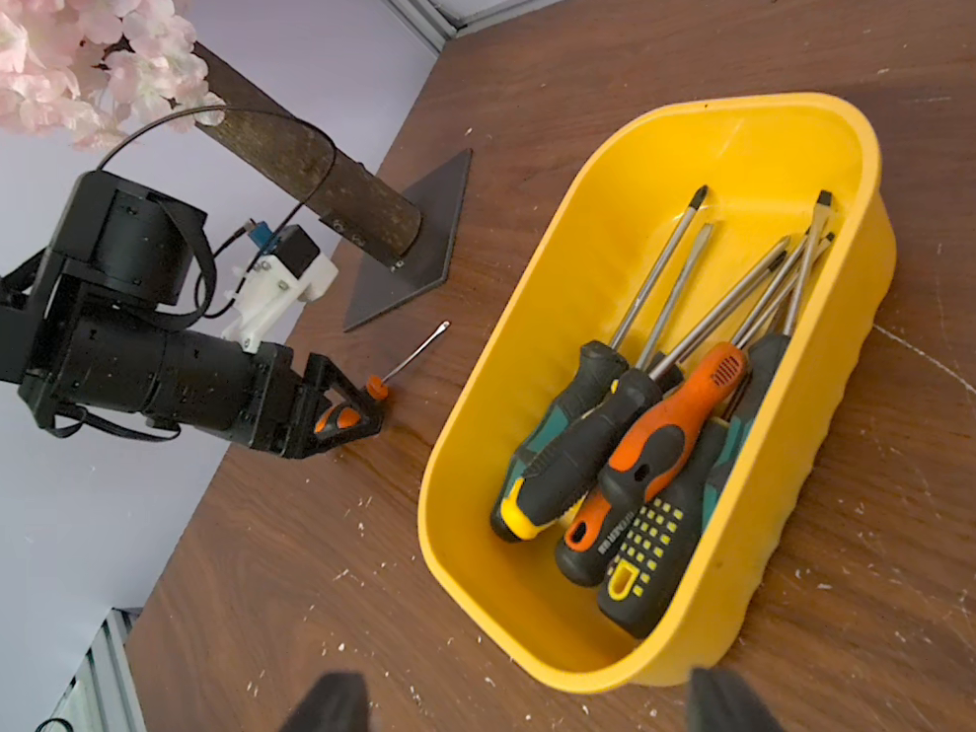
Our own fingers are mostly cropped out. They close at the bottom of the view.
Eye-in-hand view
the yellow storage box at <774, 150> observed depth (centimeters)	31.7
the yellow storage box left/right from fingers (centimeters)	right: 12.9
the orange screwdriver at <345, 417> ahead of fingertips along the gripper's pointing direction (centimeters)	36.8
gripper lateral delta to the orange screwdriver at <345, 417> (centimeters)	left: 12.0
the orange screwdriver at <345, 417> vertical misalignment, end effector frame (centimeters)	down: 19.5
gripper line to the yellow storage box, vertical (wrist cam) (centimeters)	up: 1.9
